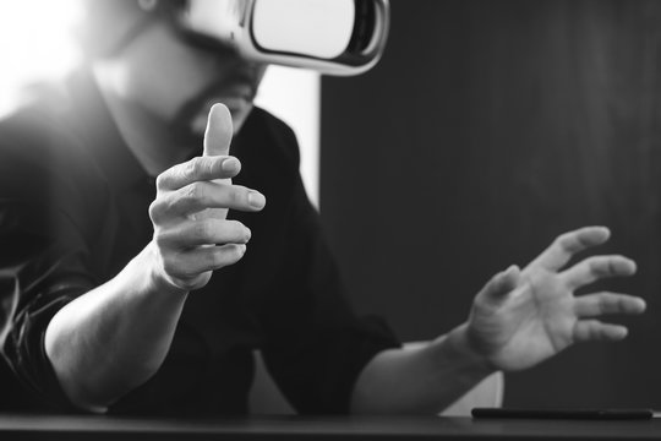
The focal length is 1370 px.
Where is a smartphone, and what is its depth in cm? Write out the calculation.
Pixel: (562, 413)
Opposite edges: (471, 412), (653, 414)
Apparent span = √((653 - 471)² + (414 - 412)²) = 182 px
True span ≈ 14.5 cm
Depth = focal length × true span / apparent span = 1370 × 14.5 / 182 = 109.1 cm
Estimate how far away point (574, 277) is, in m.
1.538
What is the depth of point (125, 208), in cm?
150.6
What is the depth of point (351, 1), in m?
1.557
